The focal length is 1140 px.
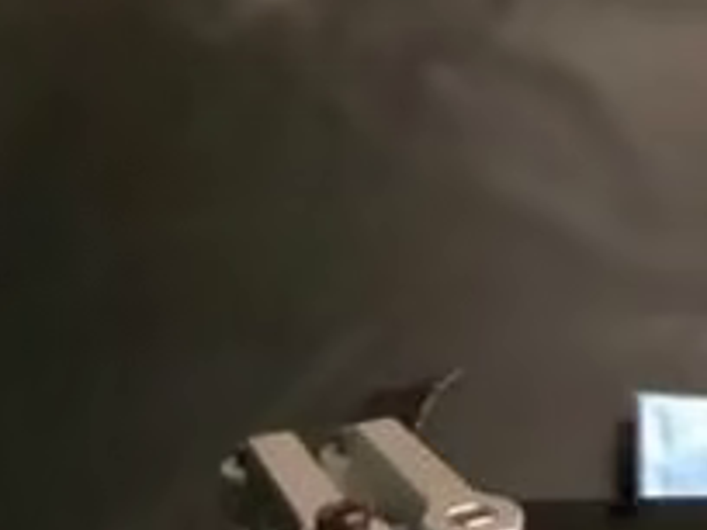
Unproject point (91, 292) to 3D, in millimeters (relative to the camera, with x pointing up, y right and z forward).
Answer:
(-6, -69, 343)

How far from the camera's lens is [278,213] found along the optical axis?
14.29 inches

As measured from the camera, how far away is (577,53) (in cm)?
41.6

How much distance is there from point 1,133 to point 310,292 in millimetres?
116

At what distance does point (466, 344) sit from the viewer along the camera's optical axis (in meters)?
0.327

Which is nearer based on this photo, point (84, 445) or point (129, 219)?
point (84, 445)

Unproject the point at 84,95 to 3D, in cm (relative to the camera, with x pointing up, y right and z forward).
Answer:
(5.7, -8.5, 39.9)

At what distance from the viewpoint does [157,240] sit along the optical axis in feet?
1.168

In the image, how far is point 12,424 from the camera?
315 millimetres

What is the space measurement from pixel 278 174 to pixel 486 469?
123 millimetres

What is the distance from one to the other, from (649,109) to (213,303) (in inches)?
6.52

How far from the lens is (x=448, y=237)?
0.355m

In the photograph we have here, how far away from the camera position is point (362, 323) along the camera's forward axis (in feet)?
1.093

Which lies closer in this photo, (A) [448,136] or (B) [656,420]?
(B) [656,420]

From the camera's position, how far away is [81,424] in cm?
31.4

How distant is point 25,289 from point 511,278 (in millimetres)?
133

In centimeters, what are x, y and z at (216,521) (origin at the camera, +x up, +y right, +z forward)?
(-5.9, -3.0, 29.4)

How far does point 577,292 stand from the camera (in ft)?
1.112

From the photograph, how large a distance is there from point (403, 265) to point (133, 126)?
4.07 inches

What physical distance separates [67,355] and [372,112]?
4.96 inches
